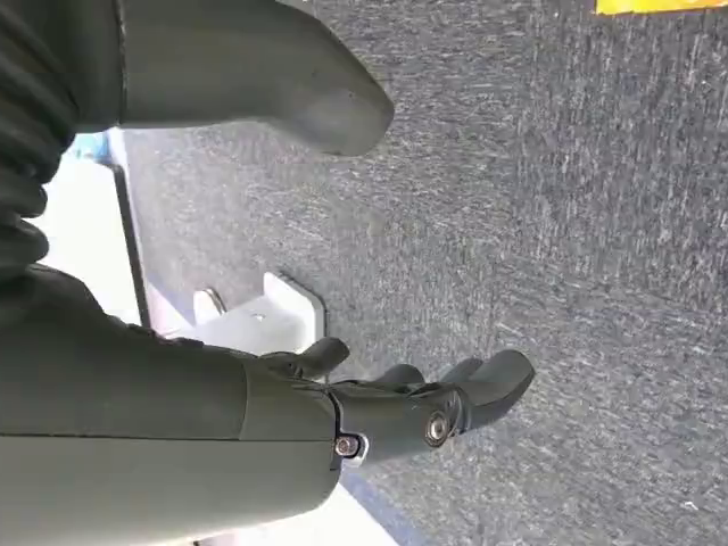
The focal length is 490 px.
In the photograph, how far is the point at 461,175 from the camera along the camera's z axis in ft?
2.449

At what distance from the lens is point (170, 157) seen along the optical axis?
6.257 ft

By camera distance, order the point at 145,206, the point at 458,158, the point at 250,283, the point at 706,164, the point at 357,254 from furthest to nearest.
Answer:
the point at 145,206 → the point at 250,283 → the point at 357,254 → the point at 458,158 → the point at 706,164

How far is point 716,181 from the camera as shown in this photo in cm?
47.1

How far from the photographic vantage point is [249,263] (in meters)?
1.506

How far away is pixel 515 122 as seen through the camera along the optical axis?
2.121ft

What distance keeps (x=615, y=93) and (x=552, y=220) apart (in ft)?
0.557

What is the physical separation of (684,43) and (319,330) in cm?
91.3

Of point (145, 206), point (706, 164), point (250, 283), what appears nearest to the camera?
point (706, 164)

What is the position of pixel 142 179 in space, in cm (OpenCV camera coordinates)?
(-100.4, -42.8, 230.6)

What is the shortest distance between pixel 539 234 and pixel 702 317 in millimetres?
220

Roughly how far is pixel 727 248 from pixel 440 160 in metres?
0.418

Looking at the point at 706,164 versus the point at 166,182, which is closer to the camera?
the point at 706,164

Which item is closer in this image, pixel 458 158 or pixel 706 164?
pixel 706 164

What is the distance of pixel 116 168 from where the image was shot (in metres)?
2.719

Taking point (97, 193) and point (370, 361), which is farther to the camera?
point (97, 193)

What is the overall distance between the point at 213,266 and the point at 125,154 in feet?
3.590

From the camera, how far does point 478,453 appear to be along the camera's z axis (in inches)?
33.55

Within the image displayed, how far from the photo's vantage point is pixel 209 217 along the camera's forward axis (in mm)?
1702

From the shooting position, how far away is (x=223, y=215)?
1.592 metres

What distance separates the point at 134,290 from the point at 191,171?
4.780ft

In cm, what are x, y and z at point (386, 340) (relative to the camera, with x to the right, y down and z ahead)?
(4.7, 13.9, 100.7)

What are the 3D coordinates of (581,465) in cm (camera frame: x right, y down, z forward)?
(31.2, 27.6, 68.0)
